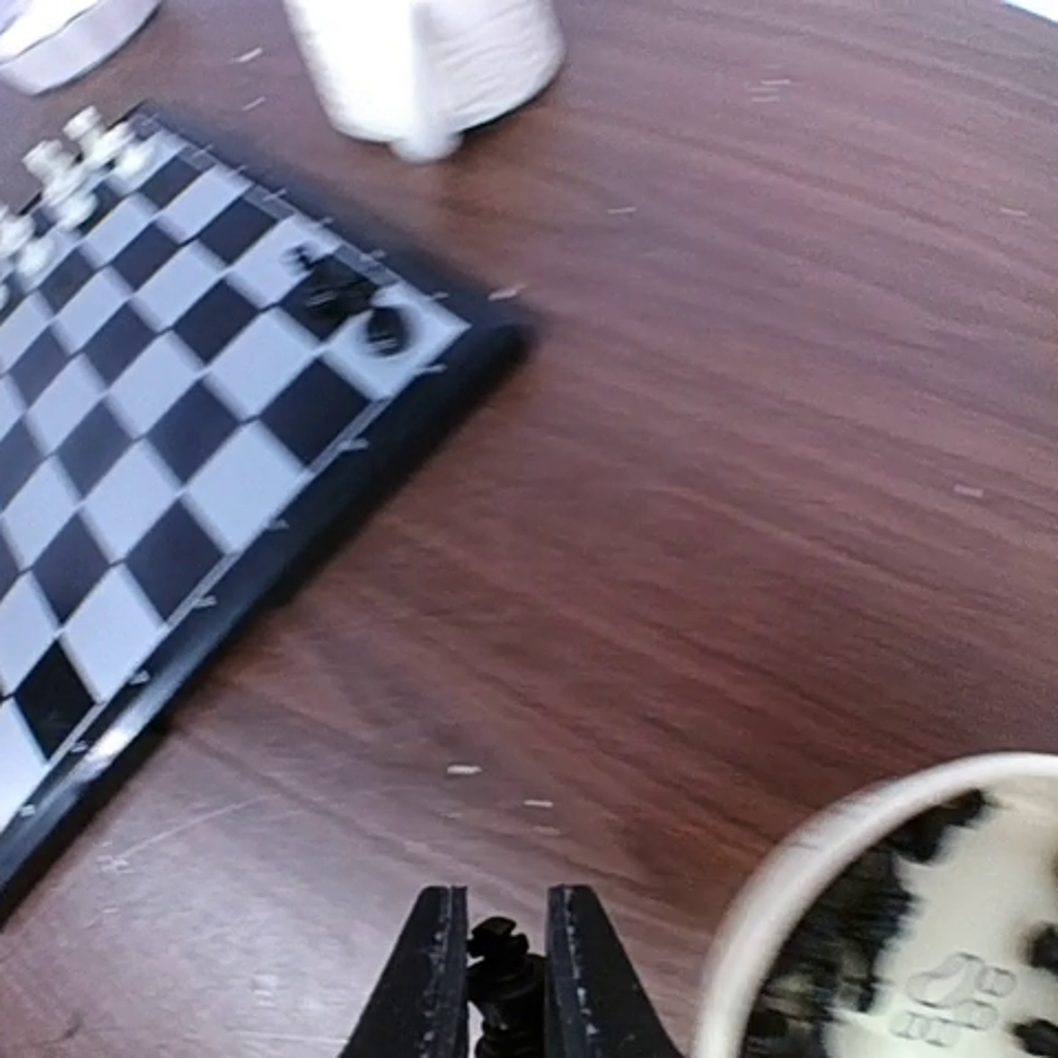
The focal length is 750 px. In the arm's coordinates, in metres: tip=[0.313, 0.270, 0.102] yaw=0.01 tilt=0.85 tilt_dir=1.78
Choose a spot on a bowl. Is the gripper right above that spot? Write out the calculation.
Bowl: at (814, 865)
Spot straight below the gripper: (505, 924)
Offset right in the image ~ 0.051 m
Offset up in the image ~ 0.001 m
Image right, in the arm's axes = (cos(yaw), sin(yaw)) = (cos(0.01), sin(0.01)) = (1.000, 0.010)
Image up, in the arm's axes = (-sin(yaw), cos(yaw)) = (-0.010, 1.000)
Move = offset right * image right + offset up * image up = 0.051 * (1.000, 0.010) + 0.001 * (-0.010, 1.000) = (0.051, 0.002) m
Target = tip + move = (0.313, 0.270) + (0.051, 0.002) = (0.364, 0.272) m
Distance to move = sqrt(0.051**2 + 0.002**2) = 0.051 m
Lined up (within 0.02 m)? 0.051 >= 0.02, so no
